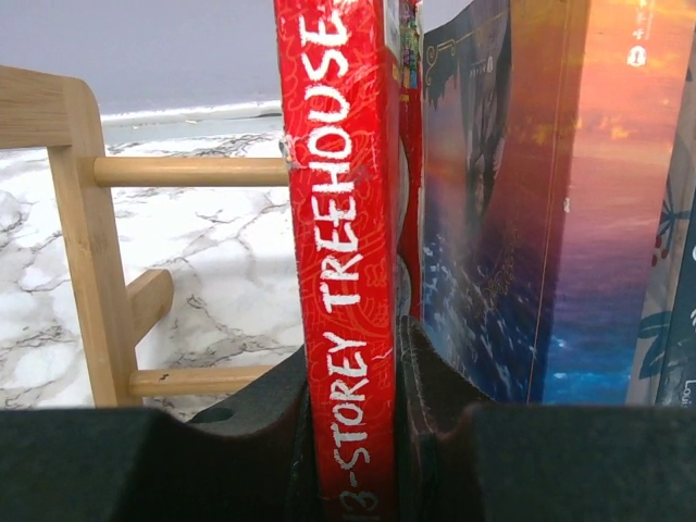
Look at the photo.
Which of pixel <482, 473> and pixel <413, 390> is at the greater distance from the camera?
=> Pixel <413, 390>.
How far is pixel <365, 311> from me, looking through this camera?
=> 79 mm.
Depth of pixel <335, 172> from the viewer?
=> 71 mm.
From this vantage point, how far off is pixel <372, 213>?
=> 73 mm.
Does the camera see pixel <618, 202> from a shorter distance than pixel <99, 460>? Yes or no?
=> No.
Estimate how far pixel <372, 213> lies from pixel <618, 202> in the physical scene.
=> 65 mm.
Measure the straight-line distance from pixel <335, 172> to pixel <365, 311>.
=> 23 mm.
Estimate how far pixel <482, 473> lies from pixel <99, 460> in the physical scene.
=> 26 mm.
